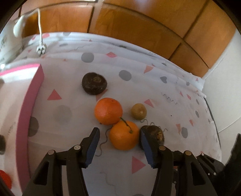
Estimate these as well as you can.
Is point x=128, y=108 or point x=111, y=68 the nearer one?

Checking point x=128, y=108 against point x=111, y=68, the one with less depth is point x=128, y=108.

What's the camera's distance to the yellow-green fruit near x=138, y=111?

The photo places the yellow-green fruit near x=138, y=111 at a depth of 147 mm.

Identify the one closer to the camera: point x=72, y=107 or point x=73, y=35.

Of point x=72, y=107 and point x=73, y=35, nearest the camera position is point x=72, y=107.

